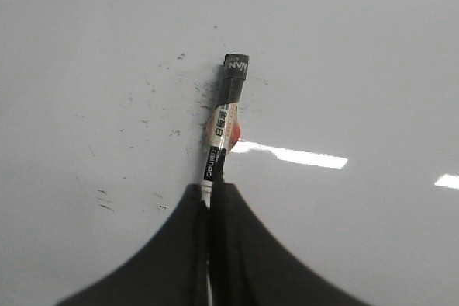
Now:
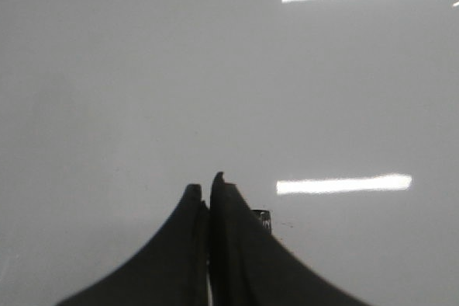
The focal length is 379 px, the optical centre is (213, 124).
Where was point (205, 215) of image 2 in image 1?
on the gripper
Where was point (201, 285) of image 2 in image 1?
on the gripper
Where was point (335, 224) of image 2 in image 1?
[312, 92]
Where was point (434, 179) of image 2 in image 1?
[425, 68]
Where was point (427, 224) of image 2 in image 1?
[406, 111]
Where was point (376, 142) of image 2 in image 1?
[377, 17]
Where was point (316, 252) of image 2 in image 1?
[286, 116]
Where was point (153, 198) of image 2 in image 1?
[118, 20]
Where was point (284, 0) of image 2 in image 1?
out of view
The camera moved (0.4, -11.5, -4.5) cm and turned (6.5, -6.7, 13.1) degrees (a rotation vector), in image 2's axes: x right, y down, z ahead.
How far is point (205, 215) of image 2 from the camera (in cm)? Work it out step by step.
Match in image 1: it moves with the camera, so can't triangulate
Depth by eye ≈ 11.8 cm
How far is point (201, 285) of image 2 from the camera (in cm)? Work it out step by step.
Match in image 1: it moves with the camera, so can't triangulate
Depth by eye ≈ 7.4 cm
